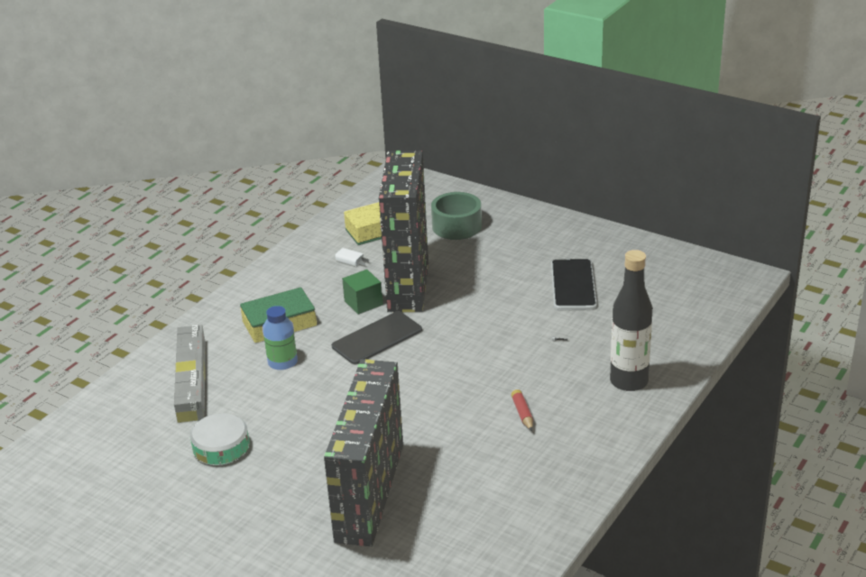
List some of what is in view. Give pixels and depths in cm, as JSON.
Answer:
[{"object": "block", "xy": [363, 291], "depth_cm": 224.8}, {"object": "box", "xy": [189, 374], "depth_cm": 208.7}]

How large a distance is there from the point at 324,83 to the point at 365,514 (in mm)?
2919

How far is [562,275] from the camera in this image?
232.5 centimetres

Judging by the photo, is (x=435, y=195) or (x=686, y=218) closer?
(x=686, y=218)

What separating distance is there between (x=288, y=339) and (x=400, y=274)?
0.227m

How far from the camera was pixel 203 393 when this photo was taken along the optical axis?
6.833 ft

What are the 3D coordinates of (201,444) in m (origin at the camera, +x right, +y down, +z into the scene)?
(-0.338, 0.227, 1.953)

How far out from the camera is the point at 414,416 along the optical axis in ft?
6.686

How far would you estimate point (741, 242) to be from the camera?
234.6 centimetres

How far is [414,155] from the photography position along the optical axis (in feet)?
7.387

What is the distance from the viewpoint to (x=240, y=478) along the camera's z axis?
194.0 cm

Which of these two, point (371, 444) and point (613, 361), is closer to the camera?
point (371, 444)

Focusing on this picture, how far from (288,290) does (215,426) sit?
35.8cm

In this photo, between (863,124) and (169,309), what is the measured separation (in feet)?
8.204

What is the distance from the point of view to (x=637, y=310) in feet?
6.516

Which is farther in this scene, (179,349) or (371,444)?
(179,349)

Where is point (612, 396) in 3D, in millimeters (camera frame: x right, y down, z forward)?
(276, 166, 2059)

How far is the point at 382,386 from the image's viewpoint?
185.2 centimetres
